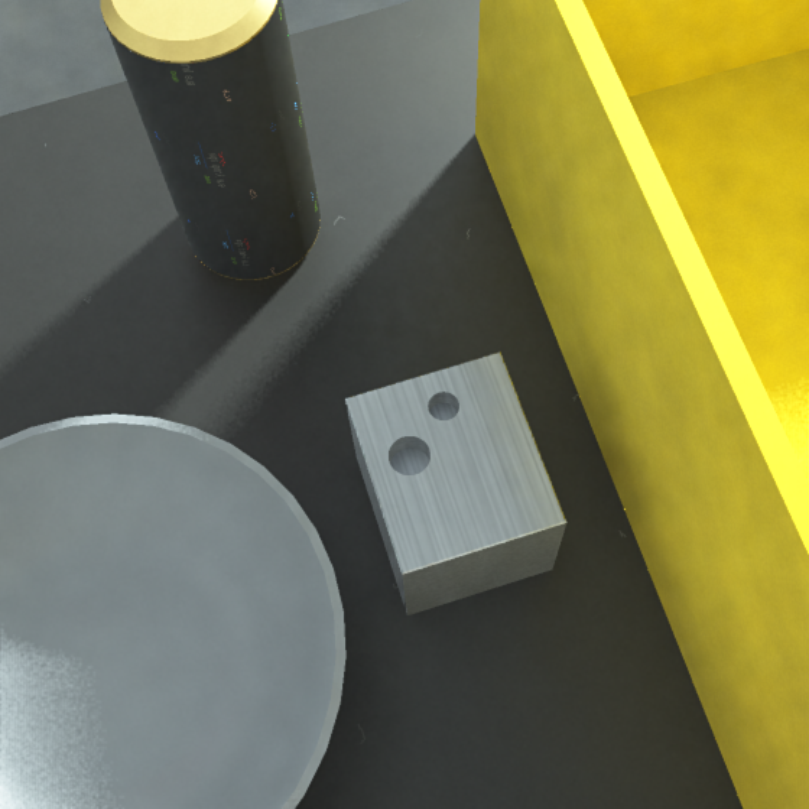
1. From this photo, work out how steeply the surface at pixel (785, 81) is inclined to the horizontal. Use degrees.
0
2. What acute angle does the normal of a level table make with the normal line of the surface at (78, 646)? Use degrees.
0
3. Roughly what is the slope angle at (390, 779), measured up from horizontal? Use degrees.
0
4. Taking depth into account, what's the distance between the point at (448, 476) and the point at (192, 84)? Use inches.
6
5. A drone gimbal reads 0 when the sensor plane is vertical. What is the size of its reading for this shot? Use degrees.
66
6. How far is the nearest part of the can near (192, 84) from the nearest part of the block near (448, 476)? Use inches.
3
